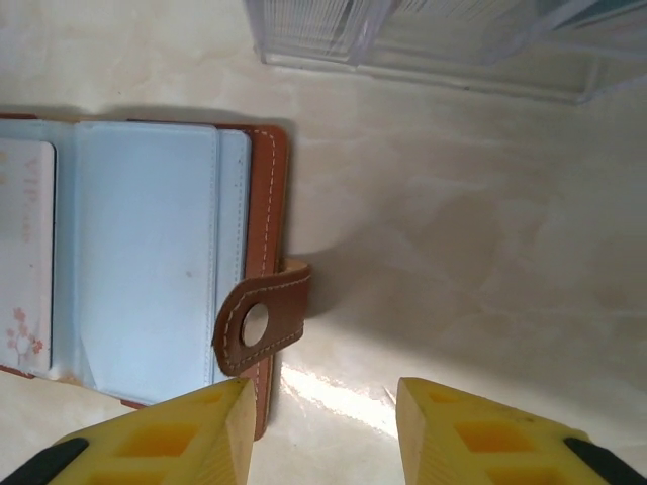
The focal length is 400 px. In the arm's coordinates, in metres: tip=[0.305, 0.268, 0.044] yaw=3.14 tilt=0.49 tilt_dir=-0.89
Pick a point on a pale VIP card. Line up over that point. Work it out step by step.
Pale VIP card: at (25, 161)
Spot straight below the gripper: (359, 351)
Gap right in the image ≈ -0.120 m
Gap up in the image ≈ 0.064 m
Image right, in the arm's axes = (cos(yaw), sin(yaw)) = (cos(3.14), sin(3.14)) = (-1.000, 0.002)
Image up, in the arm's axes = (-sin(yaw), cos(yaw)) = (-0.002, -1.000)
Move = gap right × image right + gap up × image up = -0.120 × (-1.000, 0.002) + 0.064 × (-0.002, -1.000) = (0.120, -0.064) m
New position = tip + move = (0.305, 0.268) + (0.120, -0.064) = (0.425, 0.204) m
Length of the move = √(0.120² + (-0.064)²) = 0.136 m
Lined up to begin with (within 0.02 m)? 0.136 ≥ 0.02, so no
